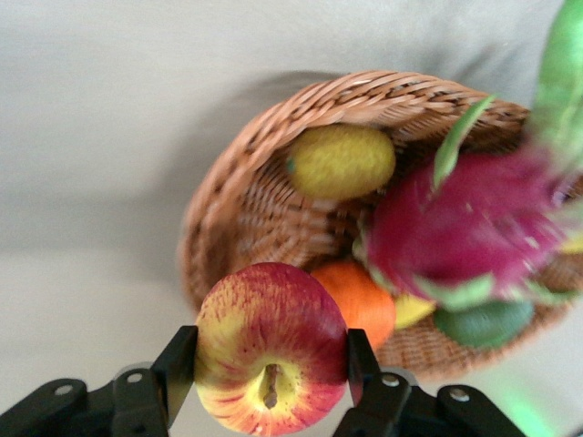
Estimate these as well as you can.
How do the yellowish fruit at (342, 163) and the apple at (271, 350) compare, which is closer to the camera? apple
